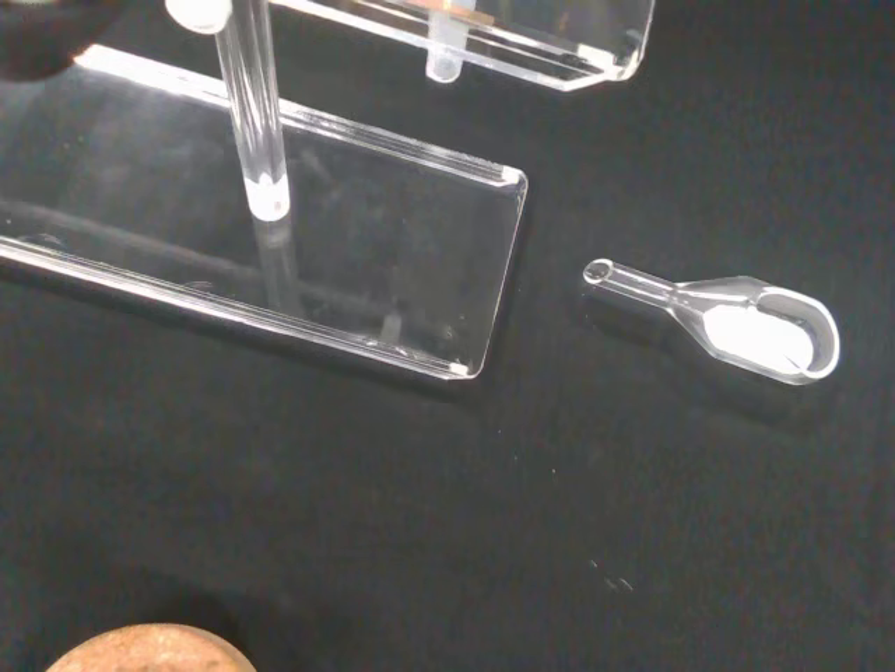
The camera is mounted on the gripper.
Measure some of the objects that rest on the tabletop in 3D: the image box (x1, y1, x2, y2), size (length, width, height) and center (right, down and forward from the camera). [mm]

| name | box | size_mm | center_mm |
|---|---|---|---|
| clear glass scoop | [583, 259, 839, 385] | [104, 33, 18] | [107, -8, 348] |

